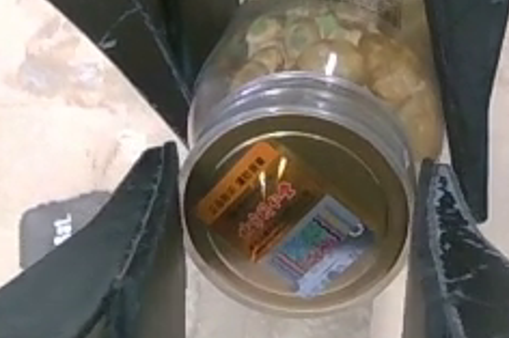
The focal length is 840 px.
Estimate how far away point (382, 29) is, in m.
0.167
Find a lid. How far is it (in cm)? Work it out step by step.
Position in the image: (298, 188)
Opposite edges: (298, 74), (298, 313)
Span in the image = 313 − 74 = 239 px
True span ≈ 4.1 cm
Distance from the camera = focal length × true span / span in the image = 840 × 4.1 / 239 = 14.4 cm
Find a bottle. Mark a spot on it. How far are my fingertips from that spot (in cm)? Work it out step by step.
Where the fingertips would meet: pixel (305, 184), depth ≈ 14.8 cm
Bottle: pixel (318, 119), depth ≈ 13.3 cm
Ahead = object depth − fingertip depth = 13.3 − 14.8 = -1.5 cm
Right of the fingertips ≈ 0.3 cm
Down from the fingertips ≈ -1.3 cm
Straight-line distance = √(ahead² + right² + down²) = √((-1.5)² + 0.3² + (-1.3)²) = 2.0 cm
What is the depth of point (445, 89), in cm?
17.7
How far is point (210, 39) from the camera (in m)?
0.193
